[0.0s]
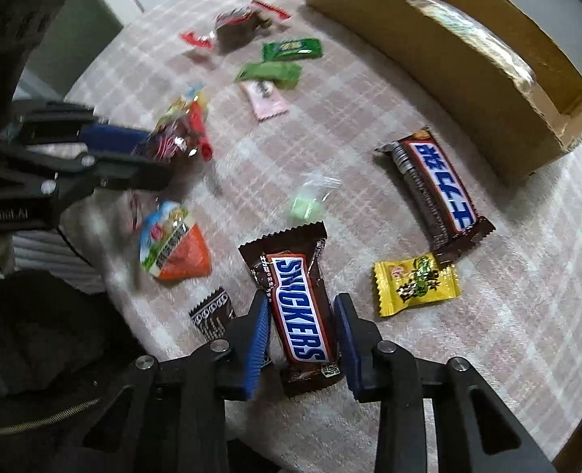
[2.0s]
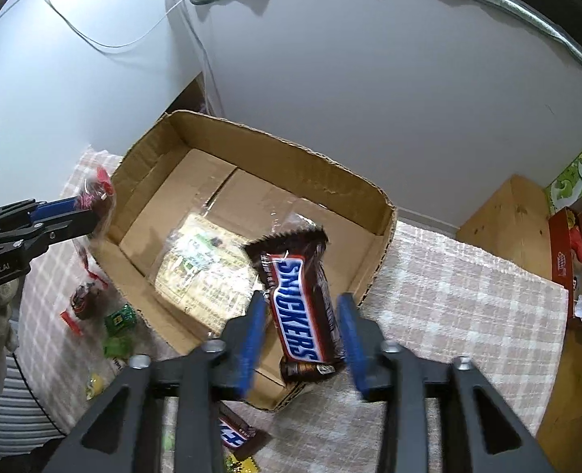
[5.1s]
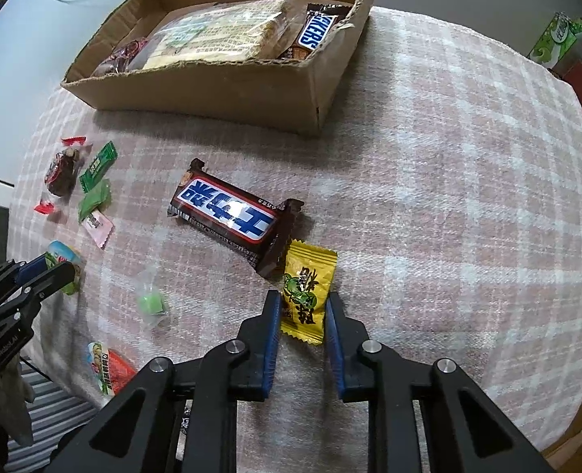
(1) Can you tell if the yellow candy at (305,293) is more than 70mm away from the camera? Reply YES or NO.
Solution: YES.
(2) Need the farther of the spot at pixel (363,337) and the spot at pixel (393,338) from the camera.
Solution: The spot at pixel (393,338).
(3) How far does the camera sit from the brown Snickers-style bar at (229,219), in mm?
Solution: About 118mm.
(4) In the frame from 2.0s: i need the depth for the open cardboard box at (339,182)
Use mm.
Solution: About 187mm.
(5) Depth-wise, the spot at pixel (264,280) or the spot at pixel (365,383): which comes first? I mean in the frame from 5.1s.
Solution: The spot at pixel (365,383).
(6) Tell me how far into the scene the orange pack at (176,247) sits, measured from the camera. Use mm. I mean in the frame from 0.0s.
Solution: About 121mm.
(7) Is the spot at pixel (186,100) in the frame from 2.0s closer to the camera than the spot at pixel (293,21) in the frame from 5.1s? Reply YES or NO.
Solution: NO.
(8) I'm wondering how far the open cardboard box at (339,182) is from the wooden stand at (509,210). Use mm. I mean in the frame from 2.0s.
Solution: About 629mm.
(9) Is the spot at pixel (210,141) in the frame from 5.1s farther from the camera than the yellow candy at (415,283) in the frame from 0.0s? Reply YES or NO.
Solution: YES.
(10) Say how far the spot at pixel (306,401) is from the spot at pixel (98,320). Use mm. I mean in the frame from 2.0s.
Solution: About 245mm.
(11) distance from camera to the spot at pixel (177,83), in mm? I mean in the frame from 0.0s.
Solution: About 162mm.
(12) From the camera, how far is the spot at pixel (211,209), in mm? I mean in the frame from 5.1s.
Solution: About 120mm.
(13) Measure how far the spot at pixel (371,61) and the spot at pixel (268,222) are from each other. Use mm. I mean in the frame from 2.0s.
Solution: About 456mm.
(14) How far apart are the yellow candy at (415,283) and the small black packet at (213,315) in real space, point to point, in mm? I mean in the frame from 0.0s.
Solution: About 104mm.
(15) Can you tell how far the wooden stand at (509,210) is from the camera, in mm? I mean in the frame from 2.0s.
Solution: About 483mm.
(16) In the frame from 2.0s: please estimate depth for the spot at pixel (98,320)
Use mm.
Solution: About 215mm.
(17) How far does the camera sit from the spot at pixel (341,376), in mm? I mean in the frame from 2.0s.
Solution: About 176mm.
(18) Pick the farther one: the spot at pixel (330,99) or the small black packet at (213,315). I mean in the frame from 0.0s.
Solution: The spot at pixel (330,99).
